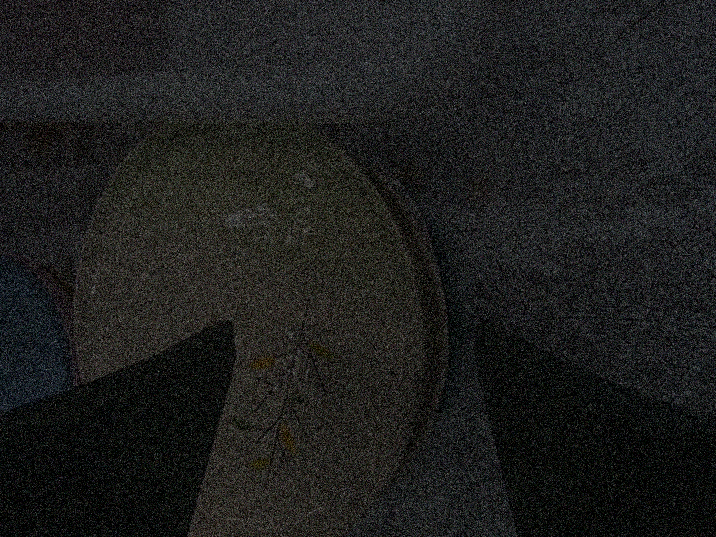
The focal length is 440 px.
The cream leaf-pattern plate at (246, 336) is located 76 mm from the end effector's fingertips.
